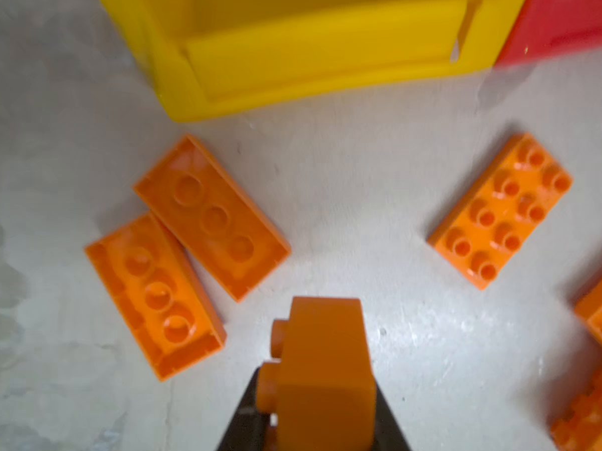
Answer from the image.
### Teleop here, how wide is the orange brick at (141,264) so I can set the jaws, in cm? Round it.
3 centimeters

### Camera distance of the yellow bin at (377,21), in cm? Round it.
11 centimeters

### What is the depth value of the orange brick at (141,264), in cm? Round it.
14 centimeters

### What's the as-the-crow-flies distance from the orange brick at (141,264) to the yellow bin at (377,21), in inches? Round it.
5 inches

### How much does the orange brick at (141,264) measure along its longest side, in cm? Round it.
6 centimeters

